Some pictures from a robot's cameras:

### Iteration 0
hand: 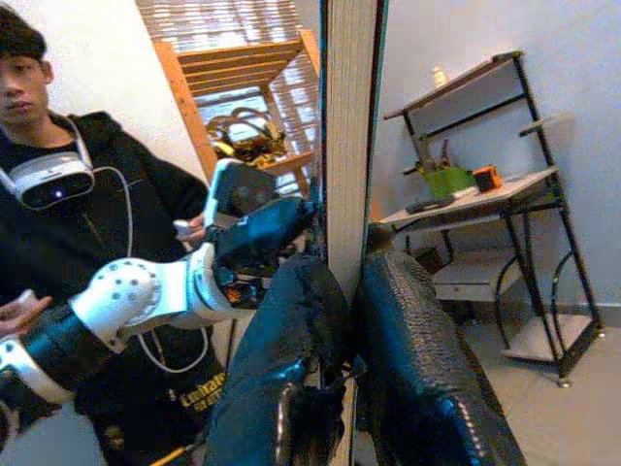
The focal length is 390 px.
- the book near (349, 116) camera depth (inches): 3
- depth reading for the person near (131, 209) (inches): 32
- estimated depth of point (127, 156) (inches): 34

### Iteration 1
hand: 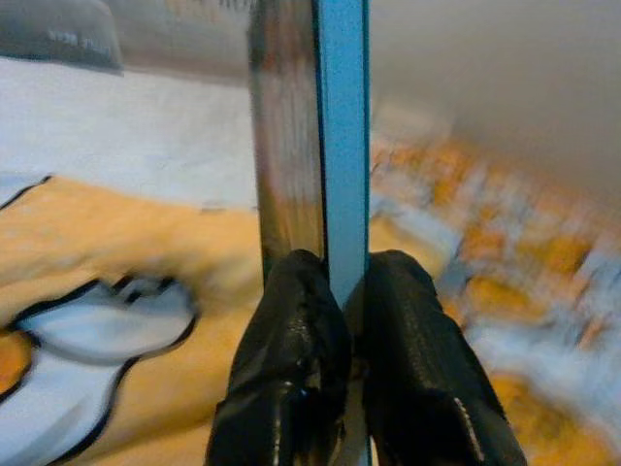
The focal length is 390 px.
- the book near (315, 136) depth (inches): 3
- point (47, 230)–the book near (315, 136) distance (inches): 15
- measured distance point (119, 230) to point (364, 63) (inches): 14

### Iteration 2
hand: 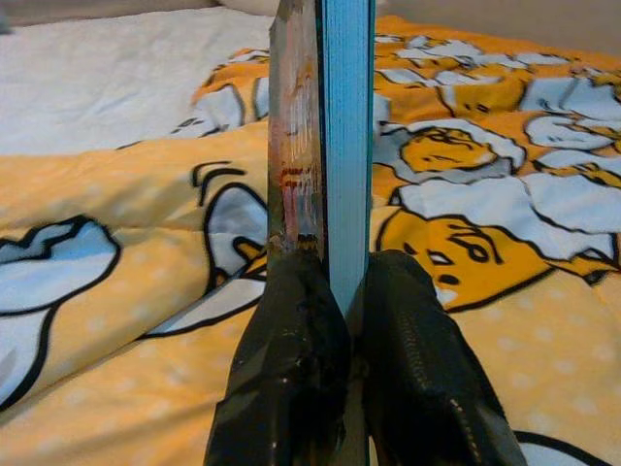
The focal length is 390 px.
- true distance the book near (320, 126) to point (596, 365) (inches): 10
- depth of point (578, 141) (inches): 21
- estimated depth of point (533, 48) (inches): 39

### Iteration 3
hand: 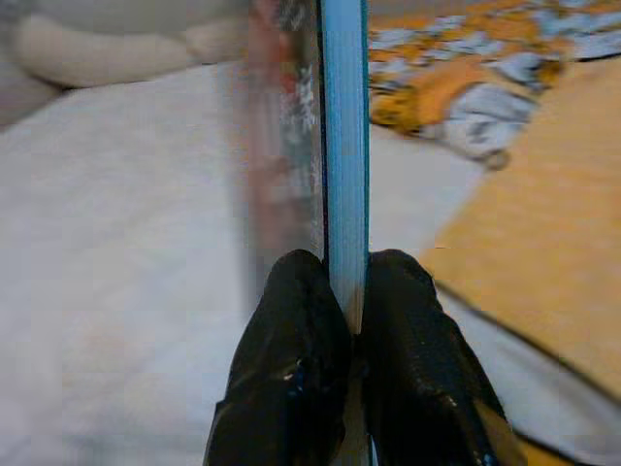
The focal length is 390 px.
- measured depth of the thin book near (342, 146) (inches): 3
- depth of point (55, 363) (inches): 14
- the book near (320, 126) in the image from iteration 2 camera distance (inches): 3
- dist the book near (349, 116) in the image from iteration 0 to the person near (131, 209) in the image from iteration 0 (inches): 33

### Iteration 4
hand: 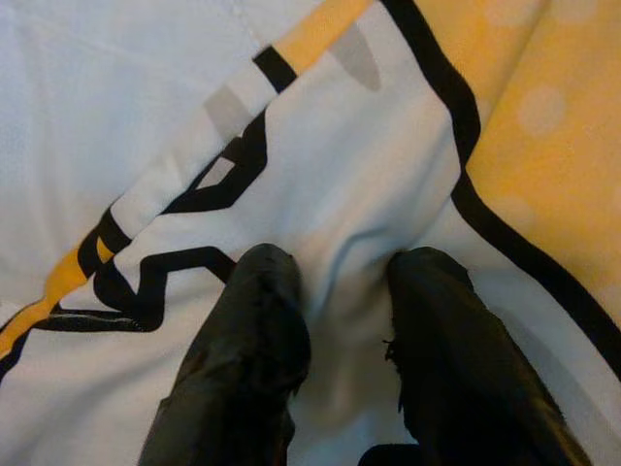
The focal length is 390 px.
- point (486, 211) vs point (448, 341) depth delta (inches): 1

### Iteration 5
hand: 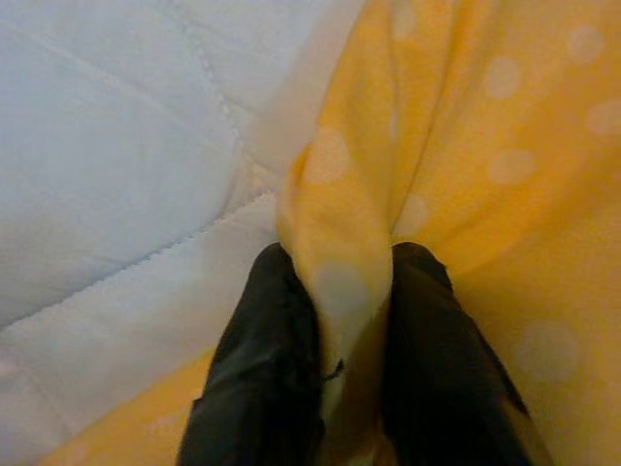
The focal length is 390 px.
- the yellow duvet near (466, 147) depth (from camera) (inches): 4
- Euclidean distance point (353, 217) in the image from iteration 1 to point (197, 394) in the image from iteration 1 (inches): 9
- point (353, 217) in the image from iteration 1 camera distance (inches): 3
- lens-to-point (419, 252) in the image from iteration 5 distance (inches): 3
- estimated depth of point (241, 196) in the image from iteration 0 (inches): 12
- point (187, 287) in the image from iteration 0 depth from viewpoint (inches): 12
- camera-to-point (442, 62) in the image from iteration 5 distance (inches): 4
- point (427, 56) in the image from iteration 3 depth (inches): 34
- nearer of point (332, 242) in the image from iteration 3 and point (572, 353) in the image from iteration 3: point (332, 242) in the image from iteration 3
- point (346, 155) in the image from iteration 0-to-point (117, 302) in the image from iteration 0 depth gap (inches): 9
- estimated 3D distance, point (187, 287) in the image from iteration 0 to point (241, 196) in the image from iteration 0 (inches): 3
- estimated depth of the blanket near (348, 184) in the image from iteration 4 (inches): 4
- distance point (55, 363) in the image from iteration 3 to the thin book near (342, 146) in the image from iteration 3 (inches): 16
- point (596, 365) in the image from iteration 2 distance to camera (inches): 9
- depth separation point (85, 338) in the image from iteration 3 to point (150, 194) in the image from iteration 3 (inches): 8
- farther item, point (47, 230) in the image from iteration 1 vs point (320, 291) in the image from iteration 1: point (47, 230) in the image from iteration 1
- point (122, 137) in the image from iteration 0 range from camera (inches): 35
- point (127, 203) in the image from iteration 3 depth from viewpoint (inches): 23
